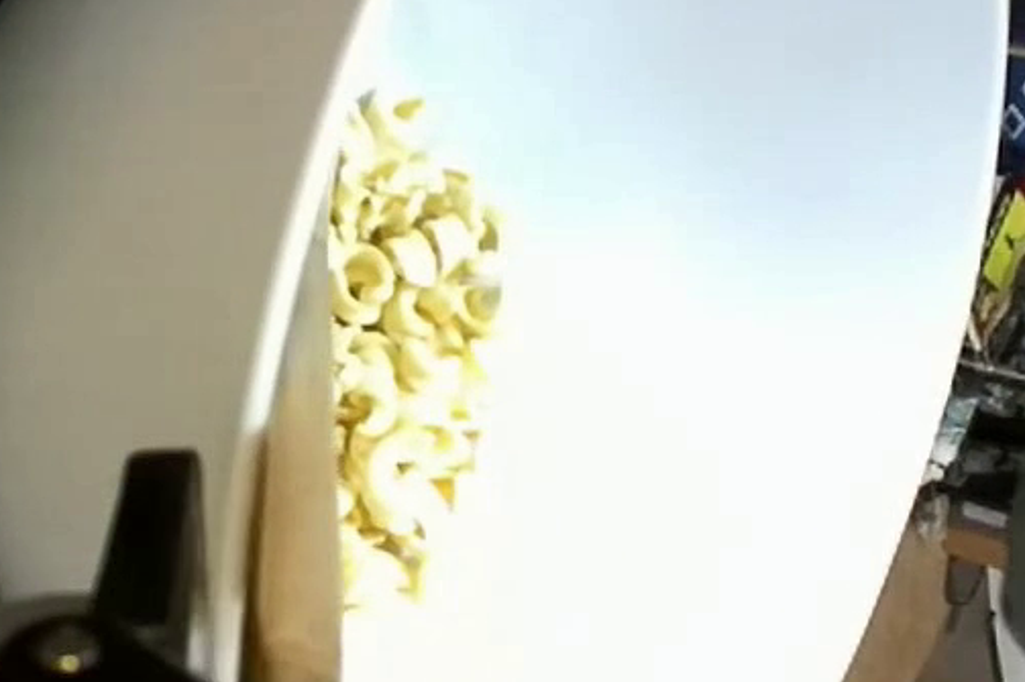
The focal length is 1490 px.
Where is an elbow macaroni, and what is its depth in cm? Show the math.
Location: (414, 229)
Edges: (413, 100), (413, 601)
Size in the image = 601 − 100 = 501 px
Physical size ≈ 13.6 cm
Depth = focal length × physical size ÷ size in the image = 1490 × 13.6 ÷ 501 = 40.4 cm
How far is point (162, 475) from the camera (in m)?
0.148
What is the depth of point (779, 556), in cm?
39.8
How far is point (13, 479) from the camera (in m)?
0.230
